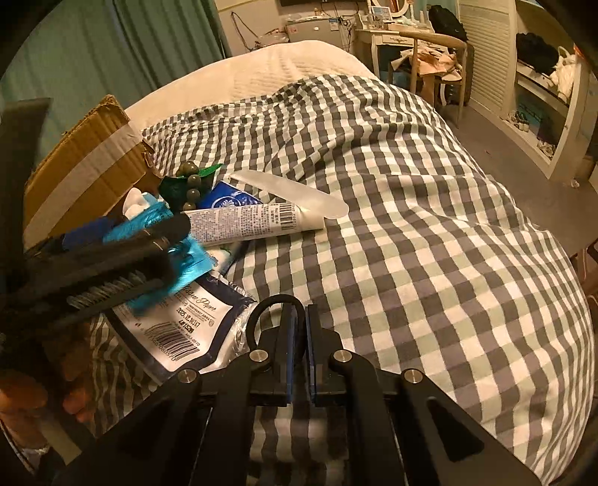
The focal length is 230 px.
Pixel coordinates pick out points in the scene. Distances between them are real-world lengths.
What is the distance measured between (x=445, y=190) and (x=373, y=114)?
133 millimetres

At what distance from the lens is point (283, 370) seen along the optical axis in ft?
0.235

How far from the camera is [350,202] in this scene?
175mm

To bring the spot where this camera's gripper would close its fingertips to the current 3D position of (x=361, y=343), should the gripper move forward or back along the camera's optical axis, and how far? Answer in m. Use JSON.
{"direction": "back", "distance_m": 0.028}

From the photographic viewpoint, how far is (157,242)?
3.70 inches

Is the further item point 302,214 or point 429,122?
point 429,122

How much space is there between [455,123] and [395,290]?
6.569 ft

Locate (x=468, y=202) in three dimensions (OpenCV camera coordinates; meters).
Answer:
(0.133, -0.038, 0.143)

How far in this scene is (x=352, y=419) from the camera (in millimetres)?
50

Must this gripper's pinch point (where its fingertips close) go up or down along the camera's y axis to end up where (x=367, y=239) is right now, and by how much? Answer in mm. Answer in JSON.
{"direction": "up", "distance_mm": 43}

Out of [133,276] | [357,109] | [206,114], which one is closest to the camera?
[133,276]

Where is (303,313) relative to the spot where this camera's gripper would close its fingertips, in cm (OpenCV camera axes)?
(0.1, -0.5, -1.6)

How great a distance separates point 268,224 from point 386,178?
9.9cm

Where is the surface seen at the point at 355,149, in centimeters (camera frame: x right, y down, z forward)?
(5.4, -9.7, 20.2)

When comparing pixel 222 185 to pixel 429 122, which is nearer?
pixel 222 185

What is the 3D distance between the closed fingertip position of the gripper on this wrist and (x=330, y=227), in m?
0.070

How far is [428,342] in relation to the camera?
8.5cm

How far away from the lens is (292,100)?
11.34 inches

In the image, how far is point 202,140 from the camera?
299 millimetres

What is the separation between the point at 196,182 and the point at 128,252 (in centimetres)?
10.7

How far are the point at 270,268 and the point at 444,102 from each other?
93.46 inches

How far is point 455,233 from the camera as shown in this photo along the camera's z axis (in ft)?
0.390

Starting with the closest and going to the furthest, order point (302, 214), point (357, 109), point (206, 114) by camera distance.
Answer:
point (302, 214) < point (357, 109) < point (206, 114)

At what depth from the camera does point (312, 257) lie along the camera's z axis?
0.146 meters

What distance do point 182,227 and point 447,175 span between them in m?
0.200

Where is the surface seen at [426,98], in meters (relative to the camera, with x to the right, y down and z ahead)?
(0.862, -1.022, 1.127)

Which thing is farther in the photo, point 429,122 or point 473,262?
point 429,122
